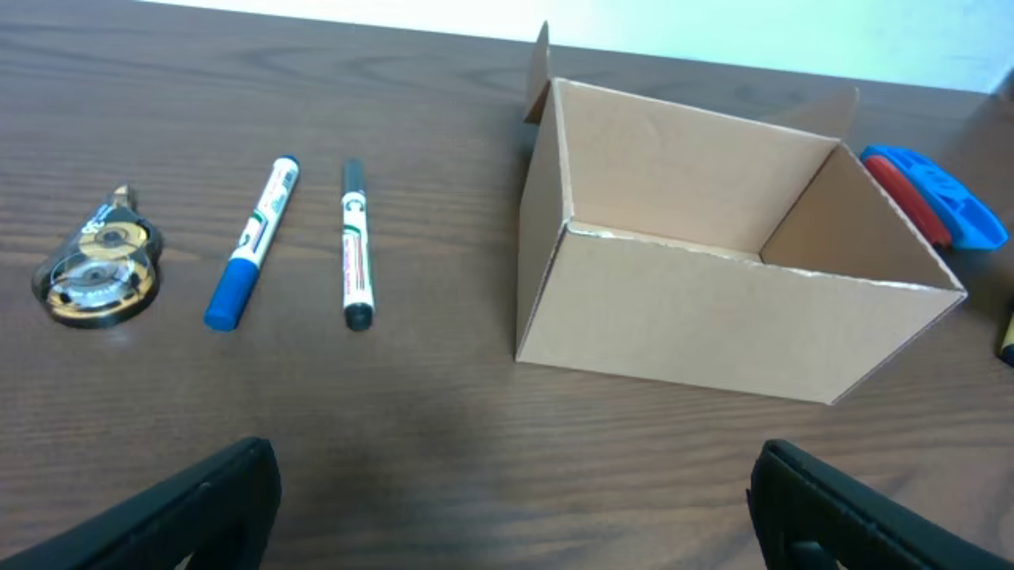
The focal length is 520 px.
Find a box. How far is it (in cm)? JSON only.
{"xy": [731, 269], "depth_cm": 22.1}
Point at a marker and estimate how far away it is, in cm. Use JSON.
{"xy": [241, 274], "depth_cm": 26.5}
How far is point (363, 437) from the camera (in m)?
0.233
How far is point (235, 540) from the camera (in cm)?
8.3
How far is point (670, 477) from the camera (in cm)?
24.9
